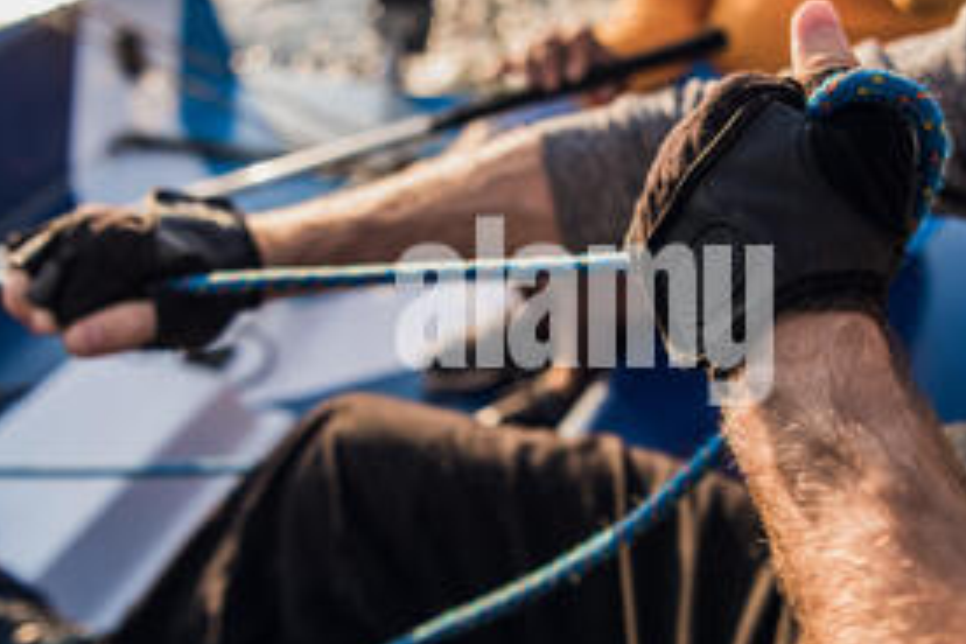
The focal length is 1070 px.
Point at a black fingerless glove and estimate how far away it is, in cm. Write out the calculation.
Pixel: (785, 201)
Opposite edges: (652, 295), (929, 99)
Apparent size = √((929 − 652)² + (295 − 99)²) = 339 px
Actual size ≈ 11.5 cm
Depth = focal length × actual size ÷ apparent size = 1070 × 11.5 ÷ 339 = 36.3 cm
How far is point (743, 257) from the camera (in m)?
0.360
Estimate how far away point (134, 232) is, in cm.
49.7
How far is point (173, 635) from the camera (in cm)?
54.6
